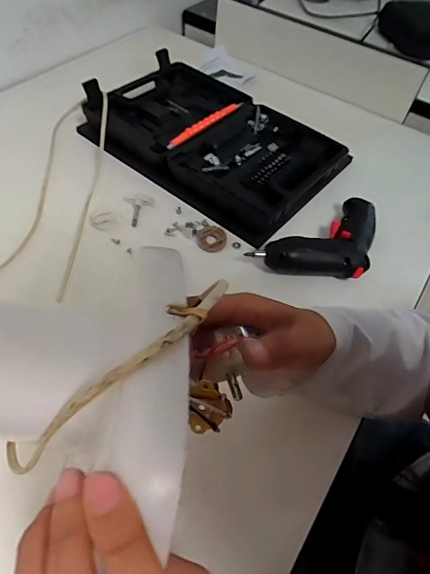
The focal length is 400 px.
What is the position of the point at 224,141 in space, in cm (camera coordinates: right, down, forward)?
(1.4, -20.8, 57.0)

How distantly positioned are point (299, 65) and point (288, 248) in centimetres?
44.7

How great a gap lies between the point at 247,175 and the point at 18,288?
0.305 metres

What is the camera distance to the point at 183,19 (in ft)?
2.994

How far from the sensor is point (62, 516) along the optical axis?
0.128 meters

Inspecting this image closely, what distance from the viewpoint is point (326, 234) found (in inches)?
20.86

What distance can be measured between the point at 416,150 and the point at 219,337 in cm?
59.1

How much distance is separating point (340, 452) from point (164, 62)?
638 mm

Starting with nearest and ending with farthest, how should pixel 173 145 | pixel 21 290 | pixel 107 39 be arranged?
pixel 21 290 → pixel 173 145 → pixel 107 39

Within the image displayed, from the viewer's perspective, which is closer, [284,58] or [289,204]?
[289,204]

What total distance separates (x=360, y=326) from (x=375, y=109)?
1.890 ft

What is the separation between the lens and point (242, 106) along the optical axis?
0.618 meters

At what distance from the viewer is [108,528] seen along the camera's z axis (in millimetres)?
114

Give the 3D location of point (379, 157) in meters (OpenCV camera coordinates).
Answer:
(0.261, -0.205, 0.635)

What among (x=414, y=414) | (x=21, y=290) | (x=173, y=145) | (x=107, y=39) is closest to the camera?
(x=414, y=414)

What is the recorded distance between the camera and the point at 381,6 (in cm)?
86.9

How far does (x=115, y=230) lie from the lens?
485 mm

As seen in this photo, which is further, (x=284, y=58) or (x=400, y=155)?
(x=284, y=58)

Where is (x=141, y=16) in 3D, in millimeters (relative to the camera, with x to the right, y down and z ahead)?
(-157, -579, 855)

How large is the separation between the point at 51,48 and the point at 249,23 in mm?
352

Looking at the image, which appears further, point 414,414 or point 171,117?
point 171,117

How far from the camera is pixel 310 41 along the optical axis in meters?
0.680

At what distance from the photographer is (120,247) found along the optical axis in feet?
1.551
